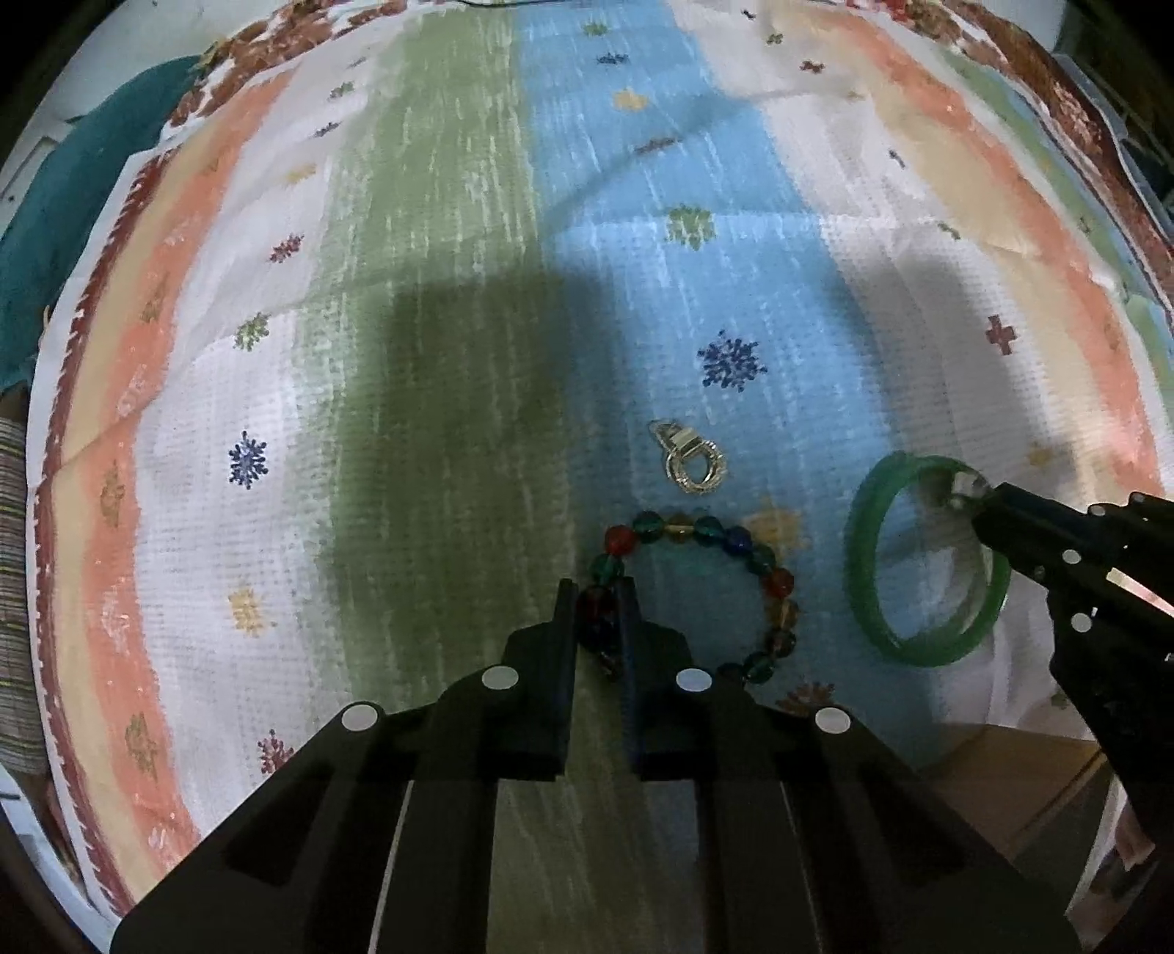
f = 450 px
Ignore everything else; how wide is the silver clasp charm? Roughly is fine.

Roughly 17 millimeters.

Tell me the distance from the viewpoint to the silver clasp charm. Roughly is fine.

Roughly 137 millimeters.

